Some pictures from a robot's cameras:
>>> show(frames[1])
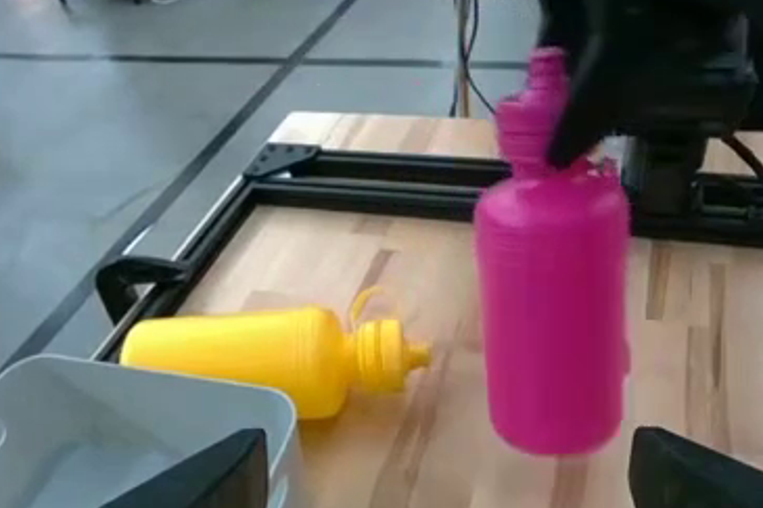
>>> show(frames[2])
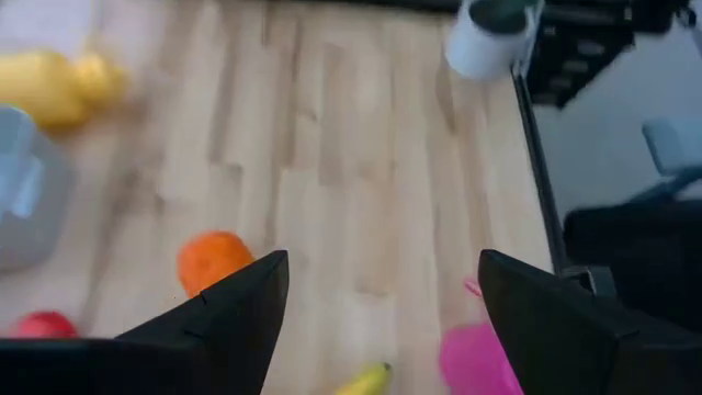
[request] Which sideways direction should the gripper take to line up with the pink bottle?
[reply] Right
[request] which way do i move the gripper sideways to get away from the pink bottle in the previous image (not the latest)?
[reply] Left
